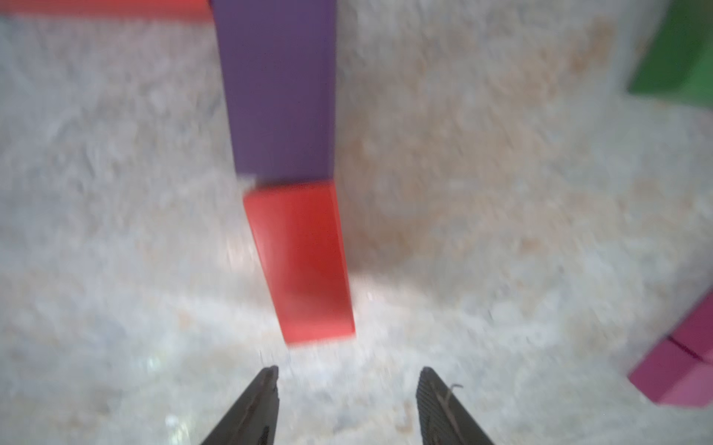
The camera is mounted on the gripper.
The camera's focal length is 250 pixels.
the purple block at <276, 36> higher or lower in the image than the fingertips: higher
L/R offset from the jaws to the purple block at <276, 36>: 18 mm to the left
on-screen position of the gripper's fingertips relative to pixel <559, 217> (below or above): below
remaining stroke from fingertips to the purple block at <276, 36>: 14 mm
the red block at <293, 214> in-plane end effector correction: 18 mm to the left; 57 mm up
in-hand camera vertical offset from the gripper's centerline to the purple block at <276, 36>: 101 mm up
